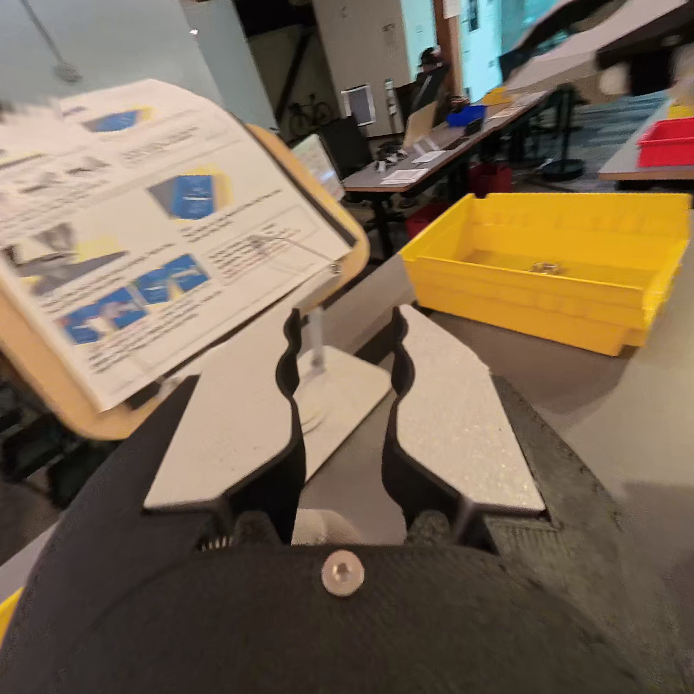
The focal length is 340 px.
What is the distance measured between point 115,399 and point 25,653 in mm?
273

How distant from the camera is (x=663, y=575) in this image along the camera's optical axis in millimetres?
248

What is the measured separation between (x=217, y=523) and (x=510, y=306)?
0.441 metres

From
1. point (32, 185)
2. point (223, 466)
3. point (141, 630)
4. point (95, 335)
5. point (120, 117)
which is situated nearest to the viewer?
point (141, 630)

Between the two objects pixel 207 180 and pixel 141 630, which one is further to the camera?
pixel 207 180

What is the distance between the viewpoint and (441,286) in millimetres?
483

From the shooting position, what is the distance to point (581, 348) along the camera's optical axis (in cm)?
40.6

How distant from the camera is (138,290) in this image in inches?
12.09

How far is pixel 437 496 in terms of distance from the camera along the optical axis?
0.065m

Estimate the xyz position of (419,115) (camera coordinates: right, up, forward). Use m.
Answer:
(0.514, 1.645, 2.351)

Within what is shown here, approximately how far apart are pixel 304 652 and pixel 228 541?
0.029 m

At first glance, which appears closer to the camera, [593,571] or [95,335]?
[593,571]

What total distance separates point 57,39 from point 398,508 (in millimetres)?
4737

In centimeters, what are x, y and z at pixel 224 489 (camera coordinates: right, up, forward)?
(-2.3, -2.7, 6.4)

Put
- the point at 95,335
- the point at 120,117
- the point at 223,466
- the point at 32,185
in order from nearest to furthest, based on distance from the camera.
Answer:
the point at 223,466
the point at 95,335
the point at 32,185
the point at 120,117

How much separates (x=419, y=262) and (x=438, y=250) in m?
0.104

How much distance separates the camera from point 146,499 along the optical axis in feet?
0.206

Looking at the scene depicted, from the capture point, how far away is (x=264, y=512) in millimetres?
73

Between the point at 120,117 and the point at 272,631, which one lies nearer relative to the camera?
the point at 272,631

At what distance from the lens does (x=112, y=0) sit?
3.101 m

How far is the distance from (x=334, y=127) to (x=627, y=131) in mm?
3324

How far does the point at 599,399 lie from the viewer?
357 mm

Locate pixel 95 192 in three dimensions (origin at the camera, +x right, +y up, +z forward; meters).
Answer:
(-0.243, 0.150, 0.321)
